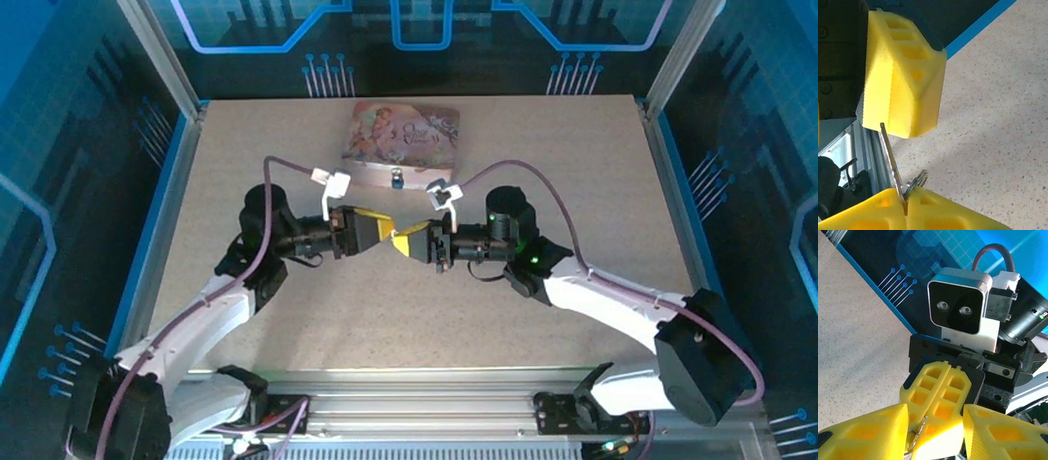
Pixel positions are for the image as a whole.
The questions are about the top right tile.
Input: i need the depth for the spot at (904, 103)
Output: I'd estimate 8.8cm.
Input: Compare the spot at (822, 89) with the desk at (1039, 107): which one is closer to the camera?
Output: It looks like the spot at (822, 89) is nearer.
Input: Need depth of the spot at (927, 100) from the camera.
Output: I'd estimate 8.9cm.
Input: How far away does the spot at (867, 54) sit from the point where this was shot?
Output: Its depth is about 12.0cm.
